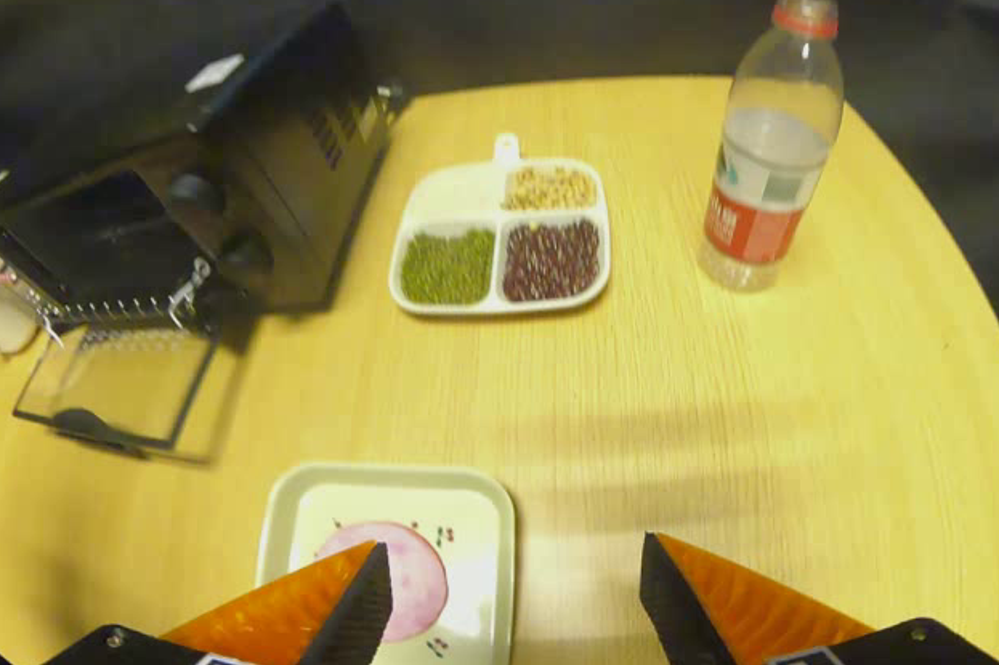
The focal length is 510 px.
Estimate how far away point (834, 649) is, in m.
0.064
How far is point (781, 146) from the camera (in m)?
0.203
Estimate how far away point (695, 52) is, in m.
0.420
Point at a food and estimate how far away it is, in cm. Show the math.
Location: (550, 250)
Edge pixels: (503, 264), (598, 257)
Size in pixels = √((598 - 503)² + (264 - 257)²) = 95 px
Actual size ≈ 6.2 cm
Depth = focal length · actual size / size in pixels = 510 · 6.2 / 95 = 33.3 cm
